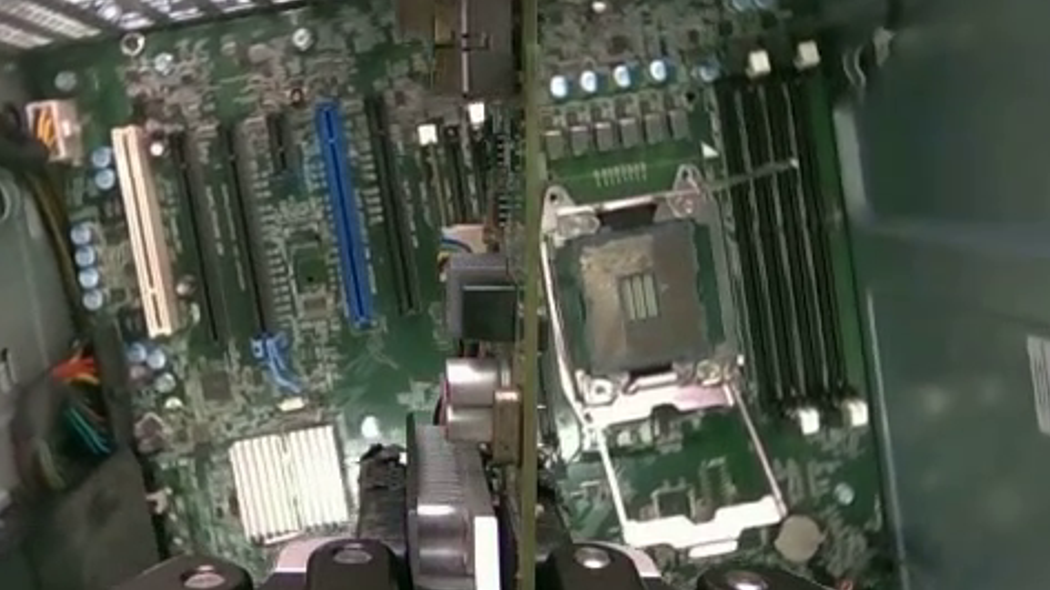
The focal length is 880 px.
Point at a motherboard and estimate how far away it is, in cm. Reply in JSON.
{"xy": [276, 189], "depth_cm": 36.4}
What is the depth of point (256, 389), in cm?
36.9
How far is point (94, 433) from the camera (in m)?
0.34
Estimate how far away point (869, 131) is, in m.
0.34
